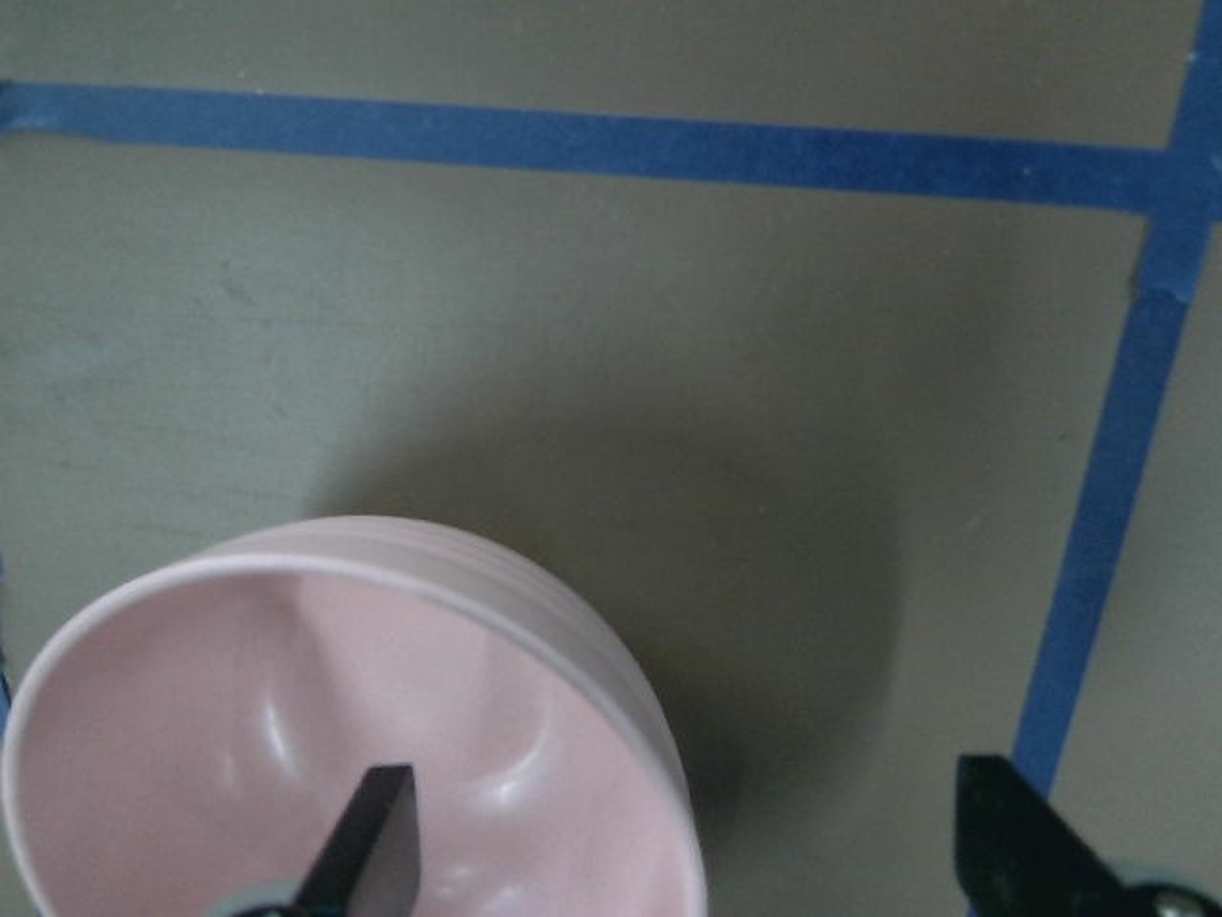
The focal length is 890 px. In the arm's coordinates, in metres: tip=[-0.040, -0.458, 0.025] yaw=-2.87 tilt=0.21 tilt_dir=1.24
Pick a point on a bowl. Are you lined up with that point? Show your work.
Bowl: at (285, 707)
Going straight down, the gripper lands at: (681, 781)
Gap right in the image ~ -0.090 m
Gap up in the image ~ -0.005 m, after correcting for the viewing angle (in raw pixels, the point is above the landing spot)
Image right, in the arm's axes = (cos(yaw), sin(yaw)) = (cos(-2.87), sin(-2.87)) = (-0.963, -0.268)
Image up, in the arm's axes = (-sin(yaw), cos(yaw)) = (0.268, -0.963)
Move = gap right * image right + gap up * image up = -0.090 * (-0.963, -0.268) + (-0.005) * (0.268, -0.963) = (0.085, 0.029) m
New position = tip + move = (-0.040, -0.458) + (0.085, 0.029) = (0.045, -0.429) m
Length of the move = sqrt(0.085**2 + 0.029**2) = 0.090 m
Lined up (within 0.02 m)? 0.090 >= 0.02, so no
